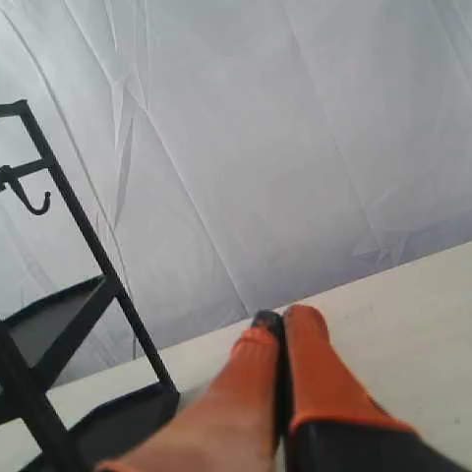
How far does the arm still need to advance before the fingertips are even with the rack near x=32, y=344?
Answer: 25.1 centimeters
gripper to the rack near x=32, y=344: go left or go right?
Answer: left
